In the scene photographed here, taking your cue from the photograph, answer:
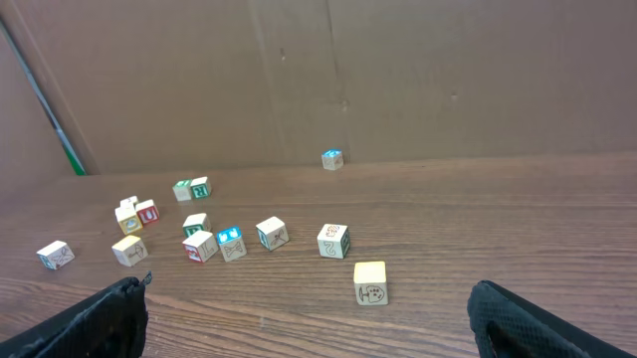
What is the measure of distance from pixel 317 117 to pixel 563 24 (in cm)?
40.5

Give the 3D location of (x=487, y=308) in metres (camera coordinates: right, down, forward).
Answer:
(0.046, 0.035, 0.086)

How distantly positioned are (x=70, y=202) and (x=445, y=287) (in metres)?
0.815

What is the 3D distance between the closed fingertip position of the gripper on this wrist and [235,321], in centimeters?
27.7

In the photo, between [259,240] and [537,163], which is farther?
[537,163]

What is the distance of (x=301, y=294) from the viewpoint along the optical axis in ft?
1.152

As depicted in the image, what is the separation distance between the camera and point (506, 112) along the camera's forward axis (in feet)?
1.723

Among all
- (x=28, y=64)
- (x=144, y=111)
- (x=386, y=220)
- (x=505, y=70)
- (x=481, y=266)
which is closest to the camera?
(x=481, y=266)

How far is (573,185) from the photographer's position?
1.448 feet

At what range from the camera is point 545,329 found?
0.066m

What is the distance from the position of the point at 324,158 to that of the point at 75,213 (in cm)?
53.7

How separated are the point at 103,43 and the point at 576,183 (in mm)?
954

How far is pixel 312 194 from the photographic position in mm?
557

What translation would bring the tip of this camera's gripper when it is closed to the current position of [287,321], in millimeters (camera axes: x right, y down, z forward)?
(-28, 109, 226)

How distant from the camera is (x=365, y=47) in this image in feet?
1.795

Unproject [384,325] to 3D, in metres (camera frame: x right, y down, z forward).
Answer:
(0.064, 0.137, 0.297)

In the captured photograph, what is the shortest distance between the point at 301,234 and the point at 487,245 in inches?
9.22

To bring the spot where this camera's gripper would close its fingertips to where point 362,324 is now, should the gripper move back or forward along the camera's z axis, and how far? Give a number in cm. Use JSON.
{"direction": "forward", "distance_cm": 20.7}

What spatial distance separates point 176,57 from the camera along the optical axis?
0.681 metres

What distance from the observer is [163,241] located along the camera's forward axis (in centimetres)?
50.5

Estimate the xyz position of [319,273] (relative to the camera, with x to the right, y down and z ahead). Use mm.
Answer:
(5, 112, 375)

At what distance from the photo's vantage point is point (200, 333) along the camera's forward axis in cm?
32.7

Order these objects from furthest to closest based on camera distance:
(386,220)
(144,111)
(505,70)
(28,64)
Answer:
(28,64) → (144,111) → (505,70) → (386,220)

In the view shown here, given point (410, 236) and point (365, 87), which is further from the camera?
point (365, 87)

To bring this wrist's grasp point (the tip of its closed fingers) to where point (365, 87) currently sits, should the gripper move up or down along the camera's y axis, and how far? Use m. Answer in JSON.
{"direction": "up", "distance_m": 0.197}

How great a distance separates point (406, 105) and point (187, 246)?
0.421 metres

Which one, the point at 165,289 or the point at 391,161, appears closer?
the point at 165,289
